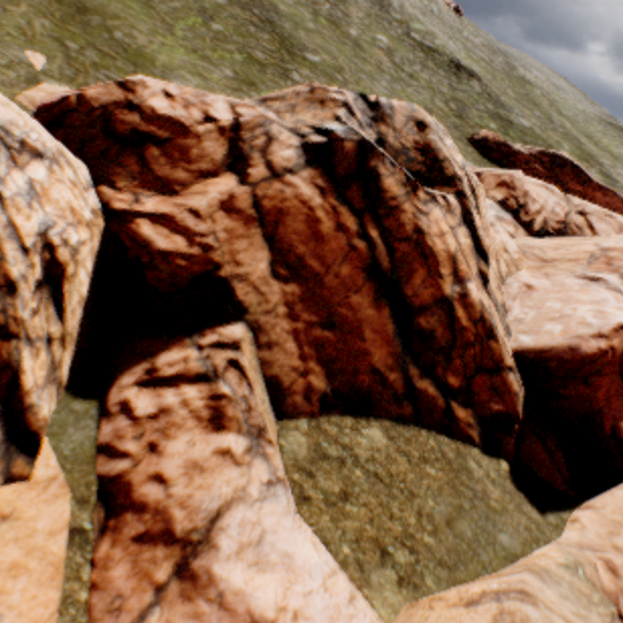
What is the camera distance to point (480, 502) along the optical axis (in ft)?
62.1

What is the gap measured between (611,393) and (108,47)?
81.7 ft

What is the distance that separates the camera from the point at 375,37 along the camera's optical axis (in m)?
50.7

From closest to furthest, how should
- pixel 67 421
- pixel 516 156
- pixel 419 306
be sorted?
pixel 67 421 → pixel 419 306 → pixel 516 156

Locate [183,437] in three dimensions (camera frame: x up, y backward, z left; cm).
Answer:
(-255, -1555, 261)

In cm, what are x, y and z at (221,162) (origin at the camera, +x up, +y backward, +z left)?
(450, -1933, 255)

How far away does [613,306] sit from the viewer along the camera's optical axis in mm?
23234

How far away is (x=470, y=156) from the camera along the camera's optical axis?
42982mm

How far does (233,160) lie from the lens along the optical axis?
19.4 meters

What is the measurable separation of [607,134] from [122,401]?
67932 millimetres

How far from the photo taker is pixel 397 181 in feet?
67.9

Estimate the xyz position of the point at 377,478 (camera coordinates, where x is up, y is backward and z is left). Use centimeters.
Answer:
(-421, -1803, -189)

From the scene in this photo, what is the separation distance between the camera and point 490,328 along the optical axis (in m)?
21.4

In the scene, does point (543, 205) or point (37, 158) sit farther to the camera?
point (543, 205)

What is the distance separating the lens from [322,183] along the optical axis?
19.8 metres

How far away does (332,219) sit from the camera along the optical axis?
64.1ft

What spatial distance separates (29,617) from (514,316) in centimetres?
1832

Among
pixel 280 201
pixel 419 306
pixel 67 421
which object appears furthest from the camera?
pixel 419 306

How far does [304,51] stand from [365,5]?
19.0 m

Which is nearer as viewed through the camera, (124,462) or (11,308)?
(11,308)

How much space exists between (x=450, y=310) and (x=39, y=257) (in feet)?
39.1

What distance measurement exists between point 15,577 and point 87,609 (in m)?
1.40

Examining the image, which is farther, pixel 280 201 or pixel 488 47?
pixel 488 47
